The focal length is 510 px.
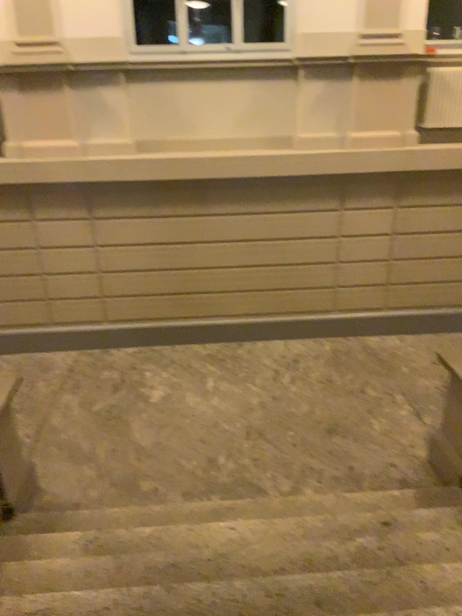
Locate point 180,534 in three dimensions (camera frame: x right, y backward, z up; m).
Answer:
(-0.31, -3.21, -1.47)

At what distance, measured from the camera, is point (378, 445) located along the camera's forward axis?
14.4ft

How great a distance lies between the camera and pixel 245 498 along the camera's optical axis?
371 cm

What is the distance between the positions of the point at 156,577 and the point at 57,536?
33.3 inches

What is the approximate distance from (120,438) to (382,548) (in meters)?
2.51

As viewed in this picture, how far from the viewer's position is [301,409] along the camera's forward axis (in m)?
4.92

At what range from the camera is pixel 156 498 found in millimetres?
3764

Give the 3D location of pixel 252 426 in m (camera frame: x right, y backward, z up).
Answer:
(0.21, -4.70, -1.15)

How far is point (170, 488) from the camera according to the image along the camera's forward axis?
389 cm

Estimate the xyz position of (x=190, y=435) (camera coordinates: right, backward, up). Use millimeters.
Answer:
(-358, -4574, -1205)

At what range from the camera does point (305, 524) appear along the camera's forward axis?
322cm

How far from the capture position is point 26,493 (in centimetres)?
365

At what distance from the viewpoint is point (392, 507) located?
348cm

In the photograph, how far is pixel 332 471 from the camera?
4055mm
